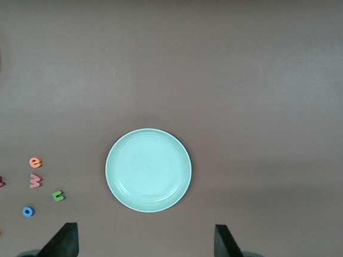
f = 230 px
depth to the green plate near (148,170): 555 mm
